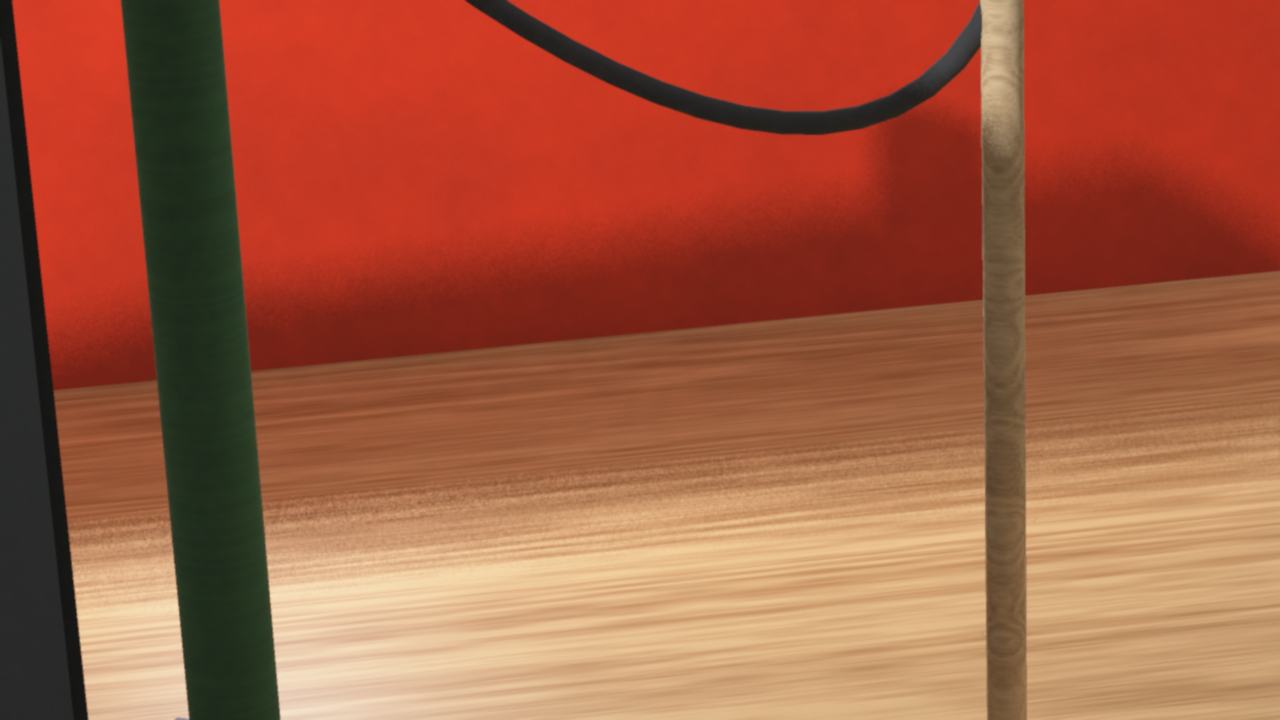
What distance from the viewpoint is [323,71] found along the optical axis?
1597 millimetres

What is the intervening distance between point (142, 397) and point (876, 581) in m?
0.38

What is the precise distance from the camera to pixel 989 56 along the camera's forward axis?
3.398ft

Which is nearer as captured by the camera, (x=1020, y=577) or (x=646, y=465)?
(x=1020, y=577)

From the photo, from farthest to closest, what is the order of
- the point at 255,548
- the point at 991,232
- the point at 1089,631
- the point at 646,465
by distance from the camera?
the point at 646,465, the point at 1089,631, the point at 255,548, the point at 991,232

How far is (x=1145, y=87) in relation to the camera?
166.3 centimetres

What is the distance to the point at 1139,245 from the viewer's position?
1690mm

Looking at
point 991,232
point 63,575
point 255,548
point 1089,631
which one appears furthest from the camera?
point 1089,631

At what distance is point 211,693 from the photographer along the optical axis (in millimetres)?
1185

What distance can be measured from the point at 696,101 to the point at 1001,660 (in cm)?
19.3

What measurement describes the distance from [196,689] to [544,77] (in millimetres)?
496

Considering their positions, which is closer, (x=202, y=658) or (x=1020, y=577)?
(x=1020, y=577)

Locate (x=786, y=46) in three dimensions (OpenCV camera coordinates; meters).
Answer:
(0.065, -0.140, 1.628)

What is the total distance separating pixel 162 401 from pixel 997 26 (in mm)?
301

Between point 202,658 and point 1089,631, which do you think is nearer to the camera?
point 202,658

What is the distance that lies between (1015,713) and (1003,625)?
3.0 centimetres

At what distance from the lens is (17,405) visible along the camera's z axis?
0.73m

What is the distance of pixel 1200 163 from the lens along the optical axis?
1681 millimetres

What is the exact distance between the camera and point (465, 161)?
1.62 m

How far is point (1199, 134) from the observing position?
1676 millimetres

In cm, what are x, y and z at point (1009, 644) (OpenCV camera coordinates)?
(11.1, 8.6, 109.9)

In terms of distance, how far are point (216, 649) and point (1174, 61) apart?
655 millimetres

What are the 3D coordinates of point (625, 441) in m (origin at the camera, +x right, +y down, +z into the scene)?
(-0.006, 0.034, 1.542)
